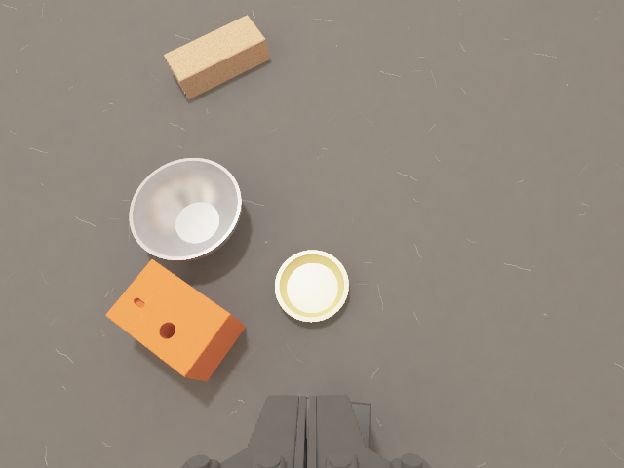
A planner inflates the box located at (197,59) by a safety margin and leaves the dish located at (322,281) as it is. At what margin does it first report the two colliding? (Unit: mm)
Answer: 185 millimeters
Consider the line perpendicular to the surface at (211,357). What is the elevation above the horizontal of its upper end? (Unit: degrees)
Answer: 0 degrees
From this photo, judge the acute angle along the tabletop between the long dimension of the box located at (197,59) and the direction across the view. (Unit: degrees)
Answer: 30 degrees
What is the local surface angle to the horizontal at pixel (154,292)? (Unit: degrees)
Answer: 0 degrees
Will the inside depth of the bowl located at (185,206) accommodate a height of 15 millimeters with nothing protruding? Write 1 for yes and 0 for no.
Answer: 1
